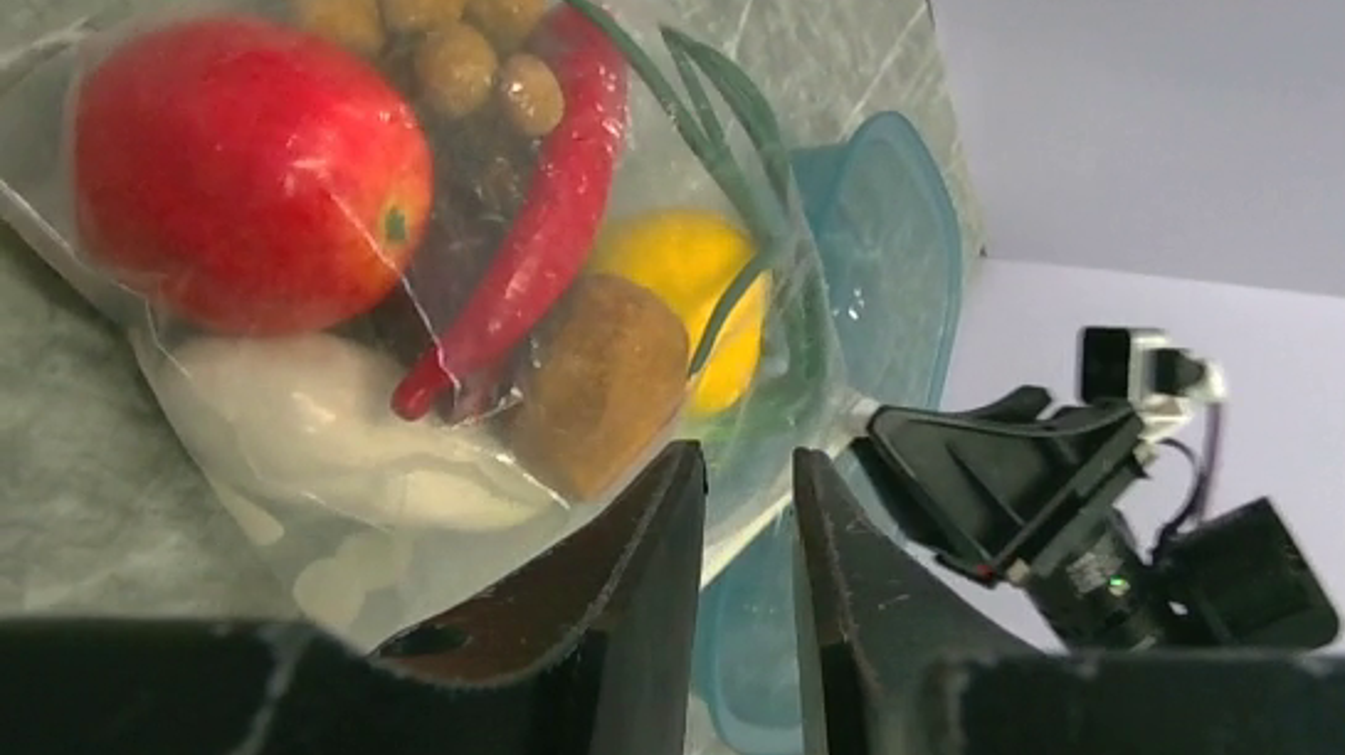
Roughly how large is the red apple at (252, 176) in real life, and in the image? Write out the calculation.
Actual span: about 7.9 cm
Opposite edges: (252, 18), (252, 331)
Span in pixels = 331 - 18 = 313 px
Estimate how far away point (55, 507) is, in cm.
25.5
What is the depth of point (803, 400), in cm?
39.2
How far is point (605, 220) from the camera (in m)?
0.30
